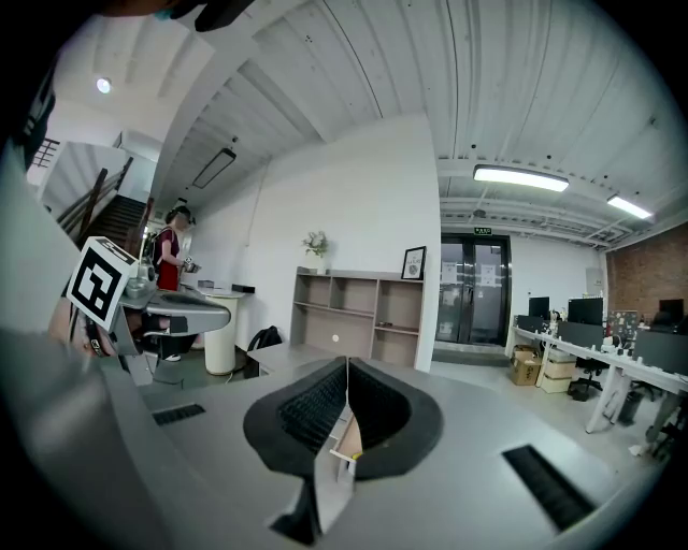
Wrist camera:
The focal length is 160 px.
- Depth of pixel column 228, row 352 from the viewer?
- About 1.24 m.
- Depth to pixel column 357, row 219, please.
- About 1.22 m.
- Give me the depth of pixel column 278, row 308.
- About 1.44 m.
- If I drew a straight line from pixel column 340, row 288 to pixel column 228, row 352, how long would it be?
- About 1.24 m.
